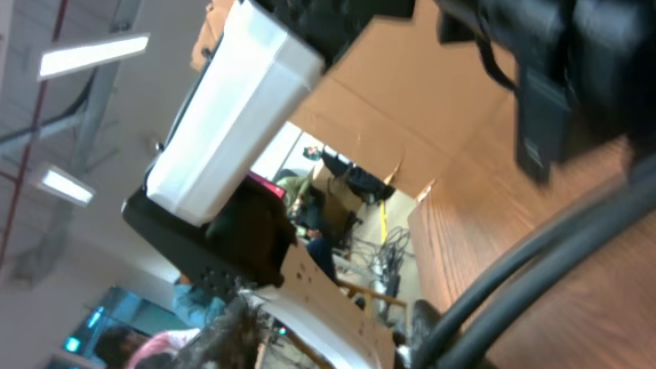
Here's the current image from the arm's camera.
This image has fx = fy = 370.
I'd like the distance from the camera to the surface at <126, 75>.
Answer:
363 cm
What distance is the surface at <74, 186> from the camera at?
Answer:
360 cm
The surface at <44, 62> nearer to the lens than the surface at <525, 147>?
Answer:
nope
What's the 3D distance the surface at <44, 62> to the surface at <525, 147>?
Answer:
313 cm
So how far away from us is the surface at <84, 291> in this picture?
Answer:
440 cm
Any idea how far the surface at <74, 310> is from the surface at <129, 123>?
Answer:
226 cm
